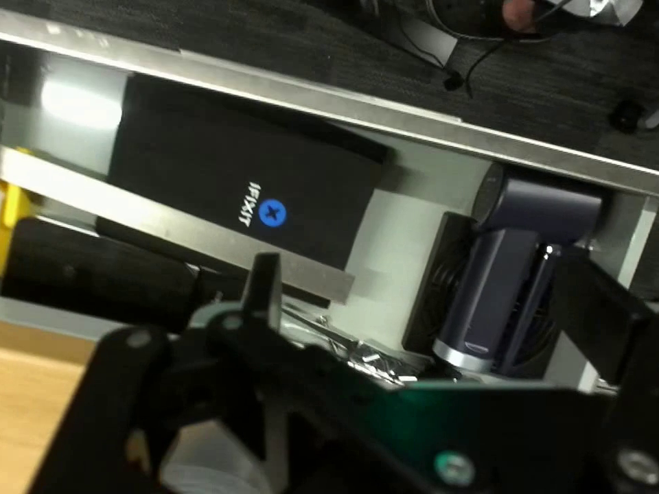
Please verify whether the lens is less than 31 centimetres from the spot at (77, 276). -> no
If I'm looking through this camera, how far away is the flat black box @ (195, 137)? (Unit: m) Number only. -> 0.403
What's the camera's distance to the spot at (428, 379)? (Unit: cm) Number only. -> 44.6
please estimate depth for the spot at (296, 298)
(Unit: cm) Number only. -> 42.7
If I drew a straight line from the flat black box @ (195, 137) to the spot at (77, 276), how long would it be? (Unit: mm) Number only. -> 158
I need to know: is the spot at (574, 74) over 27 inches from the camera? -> yes
